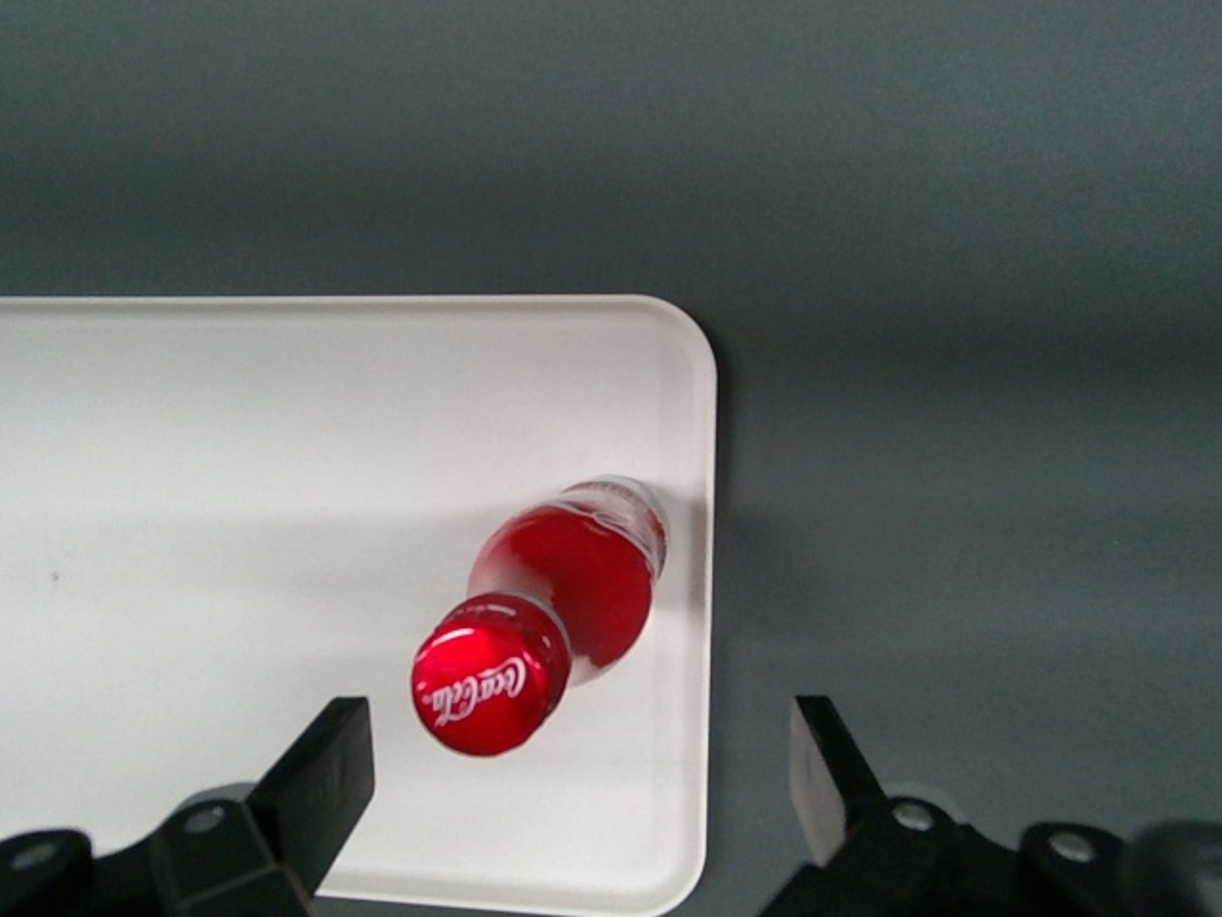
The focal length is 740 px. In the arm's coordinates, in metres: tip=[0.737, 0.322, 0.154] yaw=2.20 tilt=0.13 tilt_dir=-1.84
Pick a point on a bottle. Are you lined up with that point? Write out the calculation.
Bottle: pixel (541, 618)
Spot straight below the gripper: (590, 672)
Error right in the picture ~ -0.005 m
Error up in the picture ~ 0.021 m
Picture right, in the arm's axes = (cos(yaw), sin(yaw)) = (cos(2.20), sin(2.20)) = (-0.589, 0.808)
Picture up, in the arm's axes = (-sin(yaw), cos(yaw)) = (-0.808, -0.589)
Move = error right * picture right + error up * picture up = -0.005 * (-0.589, 0.808) + 0.021 * (-0.808, -0.589) = (-0.014, -0.016) m
Goal = tip + move = (0.737, 0.322) + (-0.014, -0.016) = (0.723, 0.306) m
Length of the move = sqrt((-0.014)**2 + (-0.016)**2) = 0.021 m
Lined up (within 0.02 m)? 0.021 >= 0.02, so no
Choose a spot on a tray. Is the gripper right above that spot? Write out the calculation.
Tray: pixel (230, 478)
Spot straight below the gripper: (590, 672)
Error right in the picture ~ -0.182 m
Error up in the picture ~ 0.044 m
Picture right, in the arm's axes = (cos(yaw), sin(yaw)) = (cos(2.20), sin(2.20)) = (-0.589, 0.808)
Picture up, in the arm's axes = (-sin(yaw), cos(yaw)) = (-0.808, -0.589)
Move = error right * picture right + error up * picture up = -0.182 * (-0.589, 0.808) + 0.044 * (-0.808, -0.589) = (0.072, -0.173) m
Goal = tip + move = (0.737, 0.322) + (0.072, -0.173) = (0.809, 0.149) m
Length of the move = sqrt(0.072**2 + (-0.173)**2) = 0.187 m
Lined up (within 0.02 m)? 0.187 >= 0.02, so no
